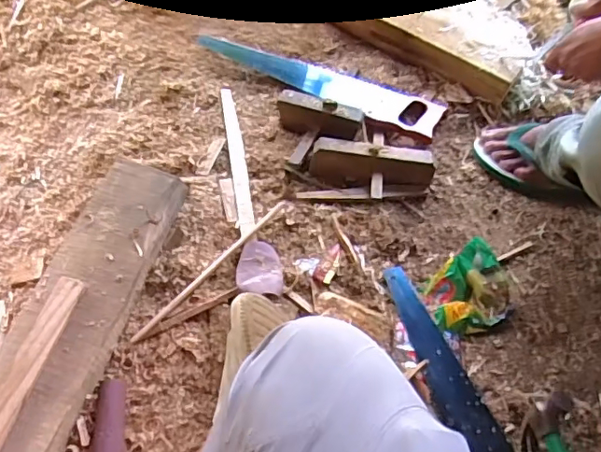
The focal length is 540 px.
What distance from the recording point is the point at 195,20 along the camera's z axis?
1.06m

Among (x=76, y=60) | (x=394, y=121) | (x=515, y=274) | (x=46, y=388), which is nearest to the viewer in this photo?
(x=46, y=388)

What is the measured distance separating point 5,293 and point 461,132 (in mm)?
785

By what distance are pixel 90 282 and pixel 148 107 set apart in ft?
1.19

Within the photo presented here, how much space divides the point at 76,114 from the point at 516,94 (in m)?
0.79

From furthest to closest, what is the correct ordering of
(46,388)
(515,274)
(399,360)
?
1. (515,274)
2. (399,360)
3. (46,388)

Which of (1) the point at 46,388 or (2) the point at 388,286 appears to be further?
(2) the point at 388,286

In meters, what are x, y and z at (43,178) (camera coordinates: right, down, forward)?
(-0.429, -0.079, 0.905)

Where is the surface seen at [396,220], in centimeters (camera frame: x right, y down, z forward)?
(14.9, -0.8, 84.4)

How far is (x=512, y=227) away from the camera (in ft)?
2.80

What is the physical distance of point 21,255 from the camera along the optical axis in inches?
32.55

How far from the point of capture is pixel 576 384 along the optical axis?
0.71m

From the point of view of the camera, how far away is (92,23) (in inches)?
41.73

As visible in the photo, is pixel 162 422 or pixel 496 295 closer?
pixel 162 422

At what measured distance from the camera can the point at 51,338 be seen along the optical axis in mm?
687

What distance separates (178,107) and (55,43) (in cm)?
29.6

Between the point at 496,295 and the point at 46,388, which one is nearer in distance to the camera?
the point at 46,388

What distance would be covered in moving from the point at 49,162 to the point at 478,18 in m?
0.83

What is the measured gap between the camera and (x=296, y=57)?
40.52 inches

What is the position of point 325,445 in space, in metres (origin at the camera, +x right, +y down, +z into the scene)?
(0.020, 0.180, 0.444)

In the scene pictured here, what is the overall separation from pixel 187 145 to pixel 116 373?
0.38 m

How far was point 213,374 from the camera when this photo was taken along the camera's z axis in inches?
28.74

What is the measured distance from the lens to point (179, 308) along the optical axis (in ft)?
2.50
